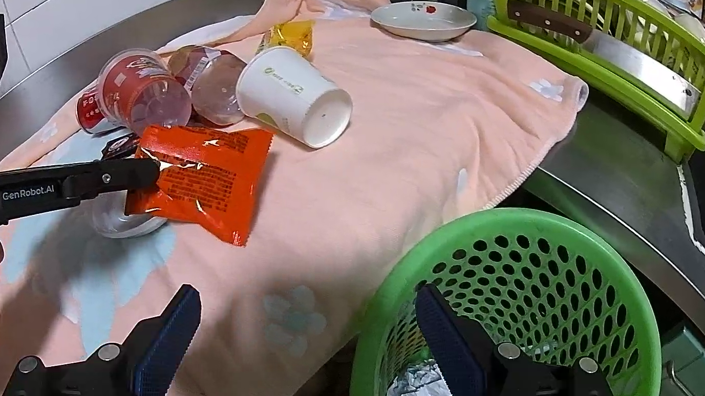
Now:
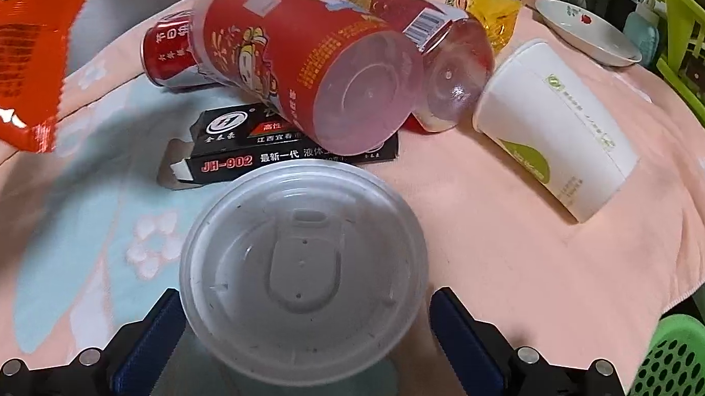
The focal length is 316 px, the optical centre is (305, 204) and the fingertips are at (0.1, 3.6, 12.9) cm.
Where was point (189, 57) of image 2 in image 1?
[100, 113]
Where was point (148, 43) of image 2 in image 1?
[79, 107]
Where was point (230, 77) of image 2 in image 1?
[117, 120]
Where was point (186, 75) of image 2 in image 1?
[102, 124]
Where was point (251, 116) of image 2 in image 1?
[129, 138]
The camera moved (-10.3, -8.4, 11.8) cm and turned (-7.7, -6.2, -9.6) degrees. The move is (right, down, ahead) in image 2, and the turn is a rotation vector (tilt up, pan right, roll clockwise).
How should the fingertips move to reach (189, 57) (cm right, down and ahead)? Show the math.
Match in image 1: (100, 113)
Lens distortion: too large to triangulate
Depth by eye ≈ 19.6 cm
Right of the camera ≈ -8.3 cm
Down from the camera ≈ -10.4 cm
From the fingertips = (right, down, depth) − fingertips = (-8.3, -10.4, 19.6) − (0.1, 3.6, 12.9) = (-8.4, -14.0, 6.7) cm
Between the fingers? no
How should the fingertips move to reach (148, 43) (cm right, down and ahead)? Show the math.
Match in image 1: (79, 107)
Lens distortion: too large to triangulate
Depth by eye ≈ 19.0 cm
Right of the camera ≈ -11.7 cm
Down from the camera ≈ -11.9 cm
From the fingertips = (right, down, depth) − fingertips = (-11.7, -11.9, 19.0) − (0.1, 3.6, 12.9) = (-11.8, -15.5, 6.1) cm
Between the fingers? no
